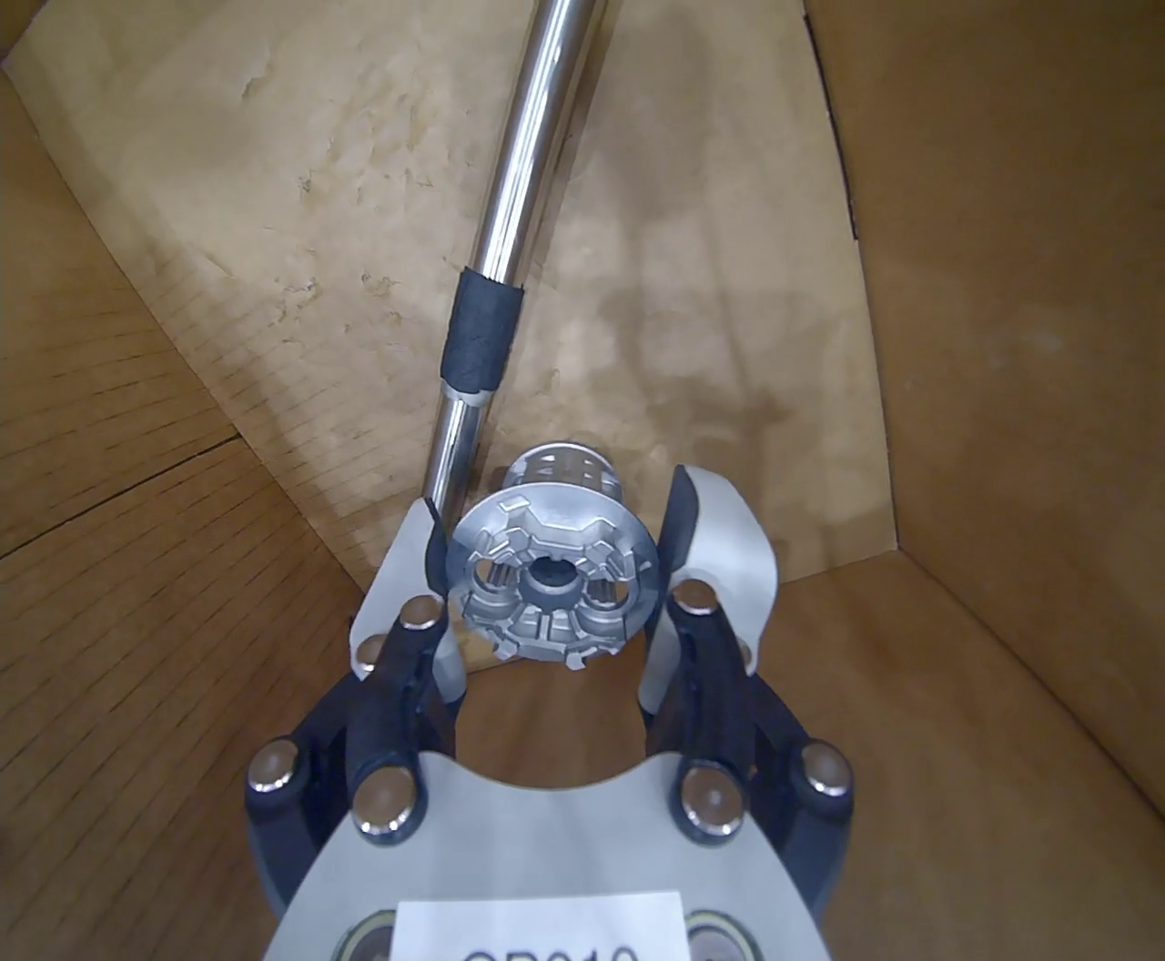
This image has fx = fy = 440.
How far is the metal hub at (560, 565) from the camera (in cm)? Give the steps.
True span ≈ 5.3 cm
Edges: (489, 497), (633, 635)
Span in the image = √((633 − 489)² + (635 − 497)²) = 199 px
Depth = focal length × true span ÷ span in the image = 440 × 5.3 ÷ 199 = 11.7 cm
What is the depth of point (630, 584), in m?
0.11
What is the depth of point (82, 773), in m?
0.10
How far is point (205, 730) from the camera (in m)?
0.13
